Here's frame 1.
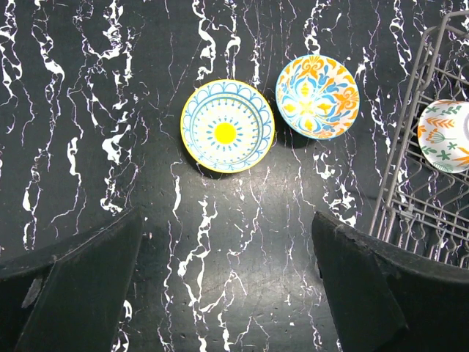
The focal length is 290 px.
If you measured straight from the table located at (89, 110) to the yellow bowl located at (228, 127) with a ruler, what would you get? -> 197 mm
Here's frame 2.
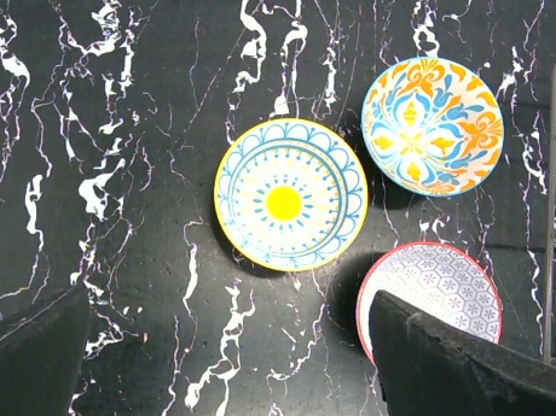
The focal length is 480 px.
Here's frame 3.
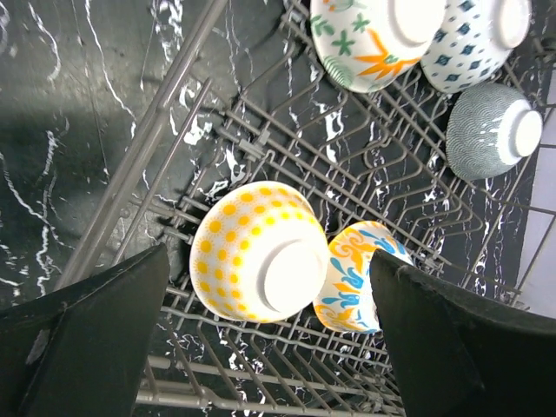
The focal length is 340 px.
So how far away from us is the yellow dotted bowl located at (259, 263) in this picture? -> 230 mm
